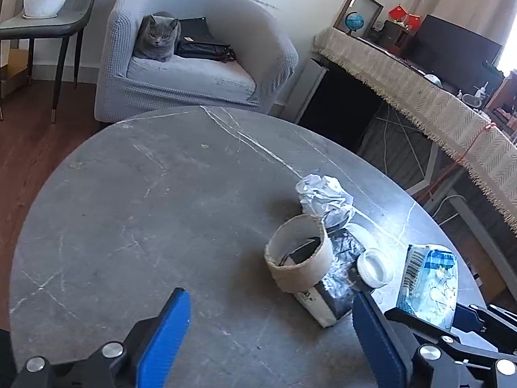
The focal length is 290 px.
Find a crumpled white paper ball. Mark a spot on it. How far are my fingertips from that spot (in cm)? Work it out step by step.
Where the fingertips would meet: at (269, 294), depth ≈ 13.1 cm
Crumpled white paper ball: at (327, 199), depth ≈ 24.0 cm
Ahead = object depth - fingertip depth = 24.0 - 13.1 = 10.9 cm
Right of the fingertips ≈ 4.8 cm
Down from the fingertips ≈ -5.1 cm
Straight-line distance = sqrt(ahead^2 + right^2 + down^2) = sqrt(10.9^2 + 4.8^2 + (-5.1)^2) = 13.0 cm
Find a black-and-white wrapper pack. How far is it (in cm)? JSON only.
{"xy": [332, 288], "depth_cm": 17.8}
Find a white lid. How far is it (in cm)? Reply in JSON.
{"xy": [374, 267], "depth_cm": 20.5}
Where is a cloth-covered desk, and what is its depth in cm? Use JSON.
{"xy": [461, 115], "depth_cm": 75.9}
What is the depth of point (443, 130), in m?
0.828
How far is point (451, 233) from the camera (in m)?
1.082
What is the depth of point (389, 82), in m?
1.047
